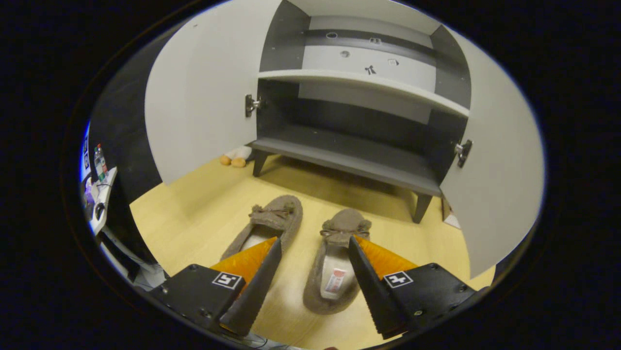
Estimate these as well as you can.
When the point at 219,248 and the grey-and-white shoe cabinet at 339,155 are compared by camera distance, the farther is the grey-and-white shoe cabinet at 339,155.
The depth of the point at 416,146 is 421 mm.
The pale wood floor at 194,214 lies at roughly 266 mm from the camera.
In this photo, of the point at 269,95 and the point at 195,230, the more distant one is the point at 269,95.
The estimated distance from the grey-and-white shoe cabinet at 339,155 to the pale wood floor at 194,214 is 353 mm.
